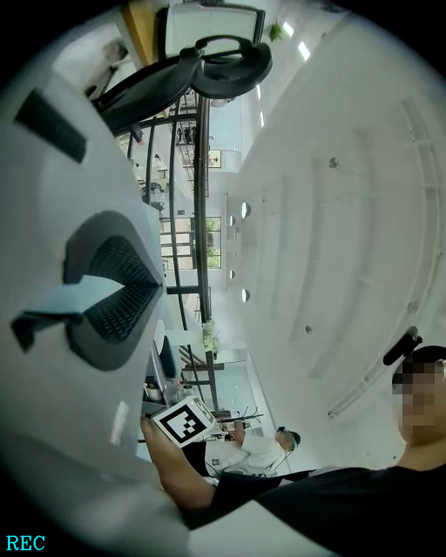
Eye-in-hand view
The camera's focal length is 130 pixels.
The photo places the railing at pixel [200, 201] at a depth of 0.8 m.
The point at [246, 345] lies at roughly 4.3 m from the camera.
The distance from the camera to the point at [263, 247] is 5.4 m.
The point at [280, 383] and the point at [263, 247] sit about 4.9 m from each other.
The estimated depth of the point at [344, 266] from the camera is 2.1 m.
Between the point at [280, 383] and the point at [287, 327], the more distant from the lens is the point at [287, 327].
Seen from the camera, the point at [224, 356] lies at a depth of 5.0 m.
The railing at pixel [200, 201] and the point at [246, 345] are 4.6 m apart.
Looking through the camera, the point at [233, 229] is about 6.0 m away.
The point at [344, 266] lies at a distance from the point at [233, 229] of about 4.9 m.
